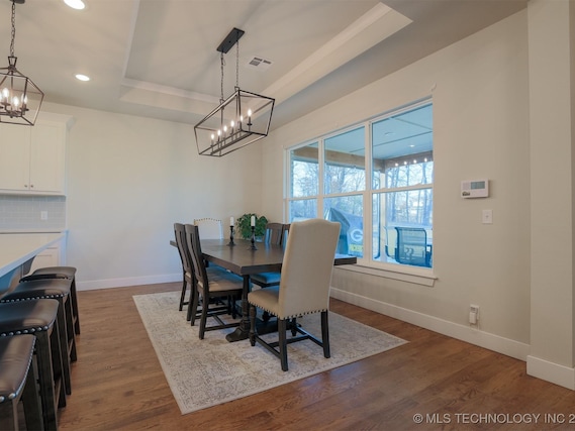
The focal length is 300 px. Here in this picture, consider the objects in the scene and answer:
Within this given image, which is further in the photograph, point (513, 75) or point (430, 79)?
point (430, 79)

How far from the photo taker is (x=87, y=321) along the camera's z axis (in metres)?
3.11

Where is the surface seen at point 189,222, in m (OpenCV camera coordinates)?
(-1.79, 0.13, 5.40)

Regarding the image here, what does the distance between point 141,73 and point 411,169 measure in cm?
370

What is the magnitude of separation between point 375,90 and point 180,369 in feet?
11.9

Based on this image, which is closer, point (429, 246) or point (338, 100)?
point (429, 246)

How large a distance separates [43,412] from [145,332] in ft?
4.69

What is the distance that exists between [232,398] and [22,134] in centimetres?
431

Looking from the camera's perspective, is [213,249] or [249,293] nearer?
[249,293]

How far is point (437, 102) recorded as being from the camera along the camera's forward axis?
10.3ft

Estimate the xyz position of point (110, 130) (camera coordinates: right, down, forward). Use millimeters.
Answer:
(-2824, -1353, 4686)

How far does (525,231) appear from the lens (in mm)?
2528

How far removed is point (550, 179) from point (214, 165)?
4.74 meters

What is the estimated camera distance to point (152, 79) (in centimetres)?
422

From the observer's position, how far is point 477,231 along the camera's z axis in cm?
283

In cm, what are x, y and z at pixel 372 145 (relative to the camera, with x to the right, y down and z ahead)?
(109, -90, 395)

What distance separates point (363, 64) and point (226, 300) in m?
3.29

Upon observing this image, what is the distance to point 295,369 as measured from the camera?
7.37 ft

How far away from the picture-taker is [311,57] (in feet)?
12.3

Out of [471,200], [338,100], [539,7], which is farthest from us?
[338,100]

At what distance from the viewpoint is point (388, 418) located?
1.76 meters

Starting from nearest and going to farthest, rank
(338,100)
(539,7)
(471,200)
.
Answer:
(539,7)
(471,200)
(338,100)

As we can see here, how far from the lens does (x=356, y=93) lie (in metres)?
4.04
